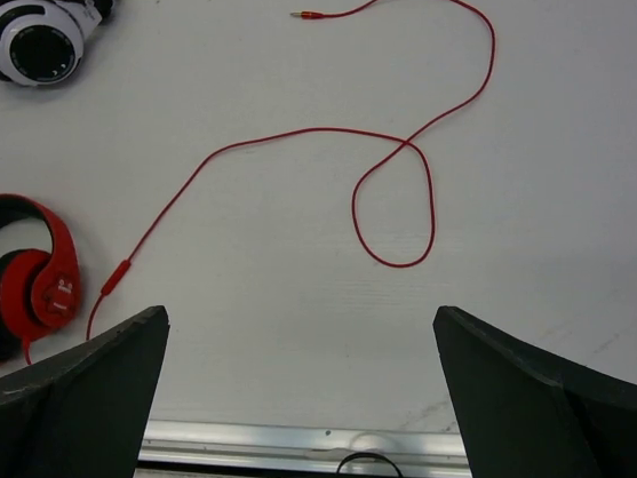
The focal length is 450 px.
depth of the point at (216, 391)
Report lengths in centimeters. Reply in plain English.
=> The scene depth at the point at (216, 391) is 41.7 centimeters.
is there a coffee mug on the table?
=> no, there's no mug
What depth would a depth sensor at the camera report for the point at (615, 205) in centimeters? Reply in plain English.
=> Seen from the camera, the point at (615, 205) lies at a depth of 40.5 centimeters.
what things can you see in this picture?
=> there's a red pair of headphones, part of a white and black pair, a thin red cable, a white tabletop with a metal edge, a black loop near the bottom and two dark gripper fingers.
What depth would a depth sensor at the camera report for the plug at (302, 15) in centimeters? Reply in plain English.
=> Judging by eye, the plug at (302, 15) is 50.7 centimeters from the camera.
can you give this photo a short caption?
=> headphones and a looping cord on a white table
